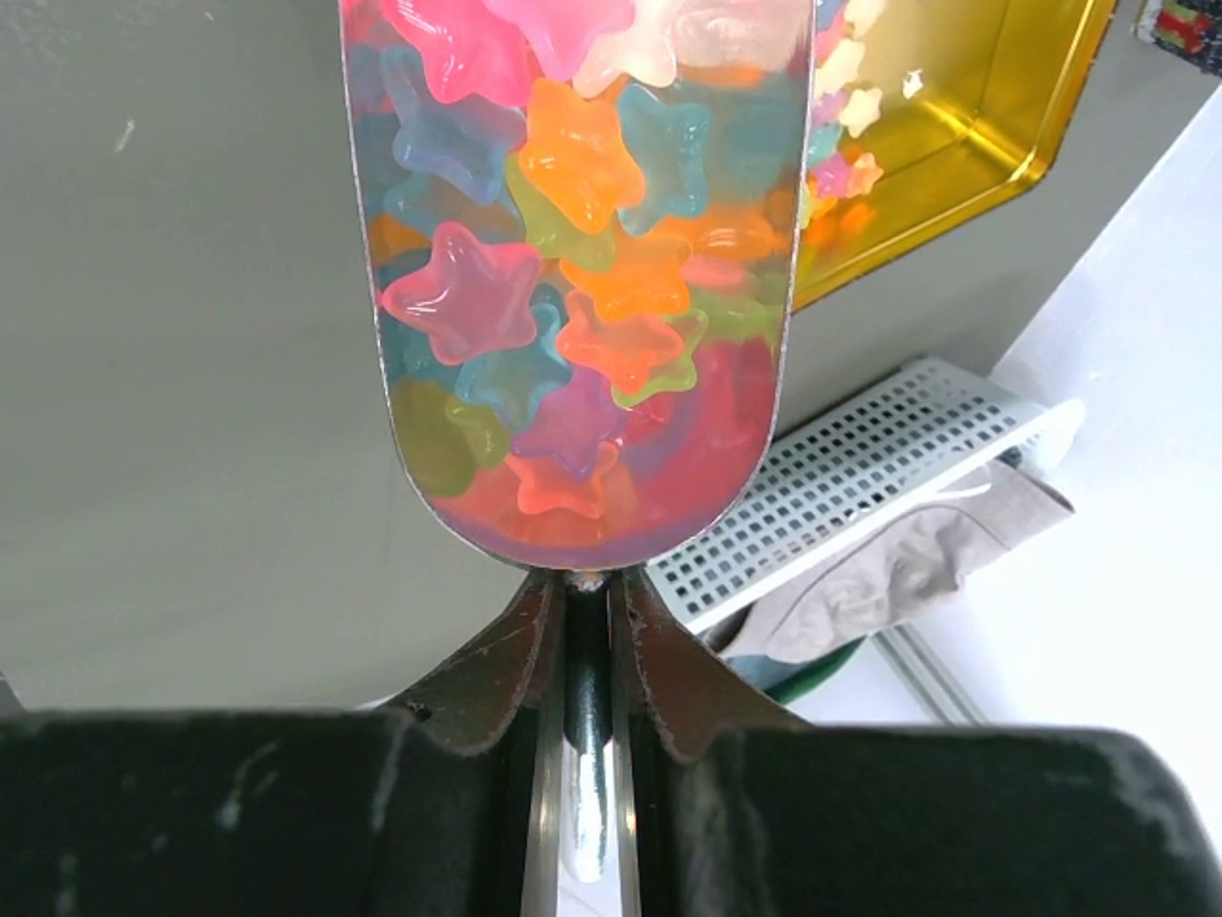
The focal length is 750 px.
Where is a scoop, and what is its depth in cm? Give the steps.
Position in the image: (579, 170)
Endpoints: (373, 285), (791, 285)
Size in pixels = 791 − 373 = 418 px
Real size ≈ 6.1 cm
Depth = focal length × real size / size in pixels = 750 × 6.1 / 418 = 10.9 cm
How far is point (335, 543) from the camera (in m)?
0.393
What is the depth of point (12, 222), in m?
0.216
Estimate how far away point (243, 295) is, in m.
0.267
